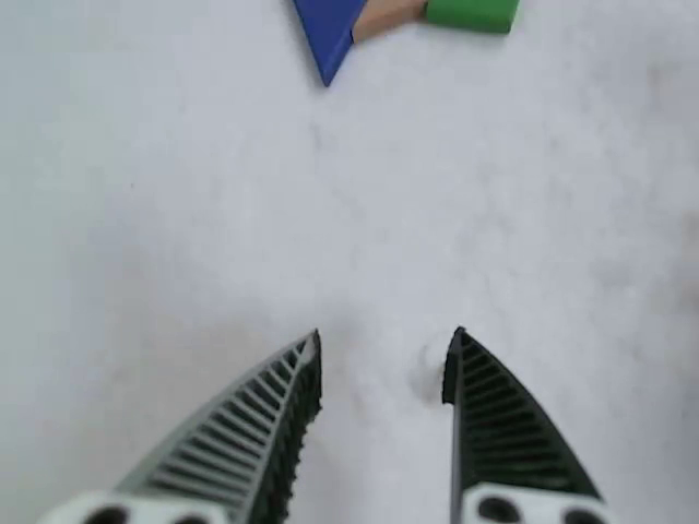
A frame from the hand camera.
In the real scene, the dark blue triangle near (328,33) and pixel (107,212) are separated by 0.12 metres, point to point.
The camera is separated from the dark blue triangle near (328,33) by 0.21 metres.
Pixel (264,254) sits 0.19 metres from the camera.
Between pixel (276,98) and pixel (632,286), the more distant from the lens is pixel (276,98).
Straight-line distance, pixel (264,254) to pixel (352,100): 0.07 metres.
For pixel (520,215) versus pixel (352,100), closer to the camera is pixel (520,215).
The z-distance from the camera to pixel (107,212) is 0.21 metres.
